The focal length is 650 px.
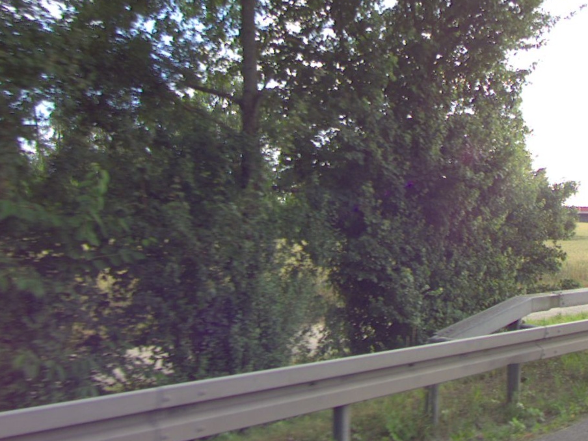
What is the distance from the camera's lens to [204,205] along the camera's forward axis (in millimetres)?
6461

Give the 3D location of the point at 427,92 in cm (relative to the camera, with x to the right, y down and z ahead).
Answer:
(178, -164, 868)

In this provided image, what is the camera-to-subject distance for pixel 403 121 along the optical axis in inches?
326

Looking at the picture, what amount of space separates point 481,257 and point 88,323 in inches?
229

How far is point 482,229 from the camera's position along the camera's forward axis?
895 centimetres

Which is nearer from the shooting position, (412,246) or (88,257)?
(88,257)

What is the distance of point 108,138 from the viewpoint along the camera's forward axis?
6734mm

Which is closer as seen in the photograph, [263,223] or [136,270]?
[136,270]

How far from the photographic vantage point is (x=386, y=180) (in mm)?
7777

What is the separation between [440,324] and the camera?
8507 millimetres

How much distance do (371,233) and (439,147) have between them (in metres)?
1.54

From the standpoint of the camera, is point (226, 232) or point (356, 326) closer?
point (226, 232)

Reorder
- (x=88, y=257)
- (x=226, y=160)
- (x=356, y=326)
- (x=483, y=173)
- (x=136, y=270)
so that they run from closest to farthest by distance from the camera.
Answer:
(x=88, y=257) < (x=136, y=270) < (x=226, y=160) < (x=483, y=173) < (x=356, y=326)

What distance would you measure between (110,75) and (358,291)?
4510 mm

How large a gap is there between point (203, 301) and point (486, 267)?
15.6 ft

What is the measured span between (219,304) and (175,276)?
477 mm

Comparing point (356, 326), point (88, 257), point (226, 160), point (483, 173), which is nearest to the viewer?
point (88, 257)

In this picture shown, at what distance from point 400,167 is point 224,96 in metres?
2.26

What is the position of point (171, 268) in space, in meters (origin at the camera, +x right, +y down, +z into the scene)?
(-1.08, 0.41, 5.68)

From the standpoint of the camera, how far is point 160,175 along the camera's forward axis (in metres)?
6.39

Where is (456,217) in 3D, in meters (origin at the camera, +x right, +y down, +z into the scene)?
(2.12, -0.03, 8.42)

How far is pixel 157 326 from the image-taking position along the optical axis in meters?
6.09

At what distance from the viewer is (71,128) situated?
21.1ft
